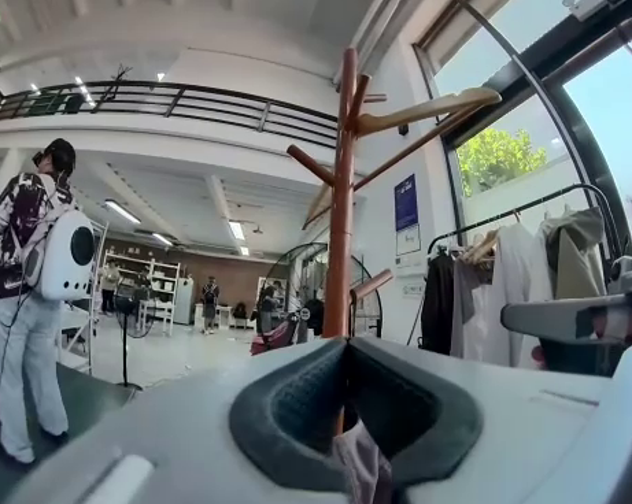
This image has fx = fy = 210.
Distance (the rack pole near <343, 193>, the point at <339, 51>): 405.6 centimeters
